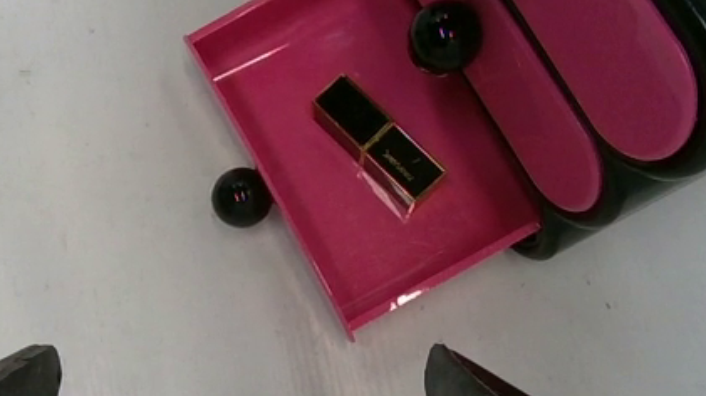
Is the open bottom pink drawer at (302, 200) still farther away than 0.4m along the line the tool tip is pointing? no
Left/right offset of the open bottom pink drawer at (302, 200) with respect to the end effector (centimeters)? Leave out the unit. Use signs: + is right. 2.3
